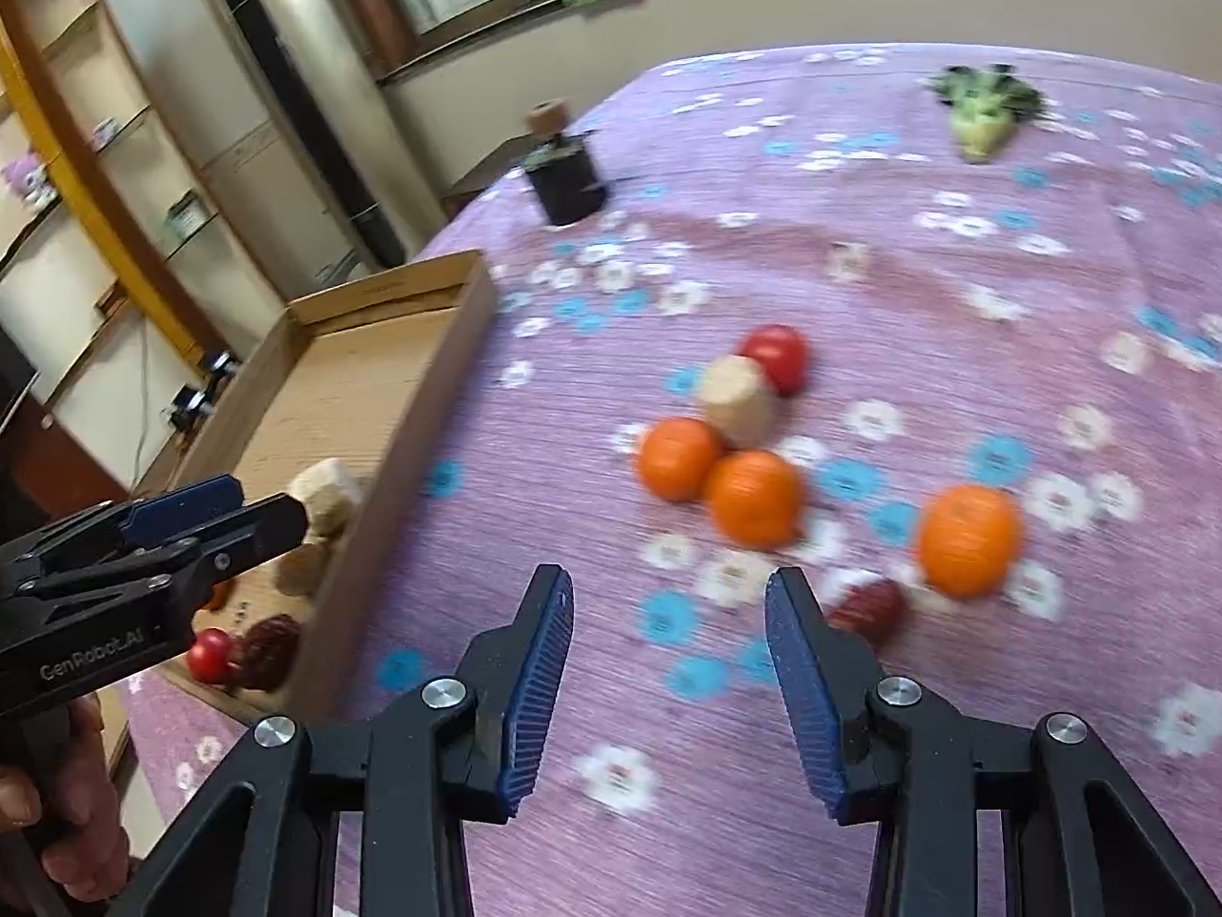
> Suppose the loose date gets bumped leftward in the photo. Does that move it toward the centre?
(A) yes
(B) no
(A)
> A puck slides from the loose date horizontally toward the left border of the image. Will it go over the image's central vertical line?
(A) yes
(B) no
(A)
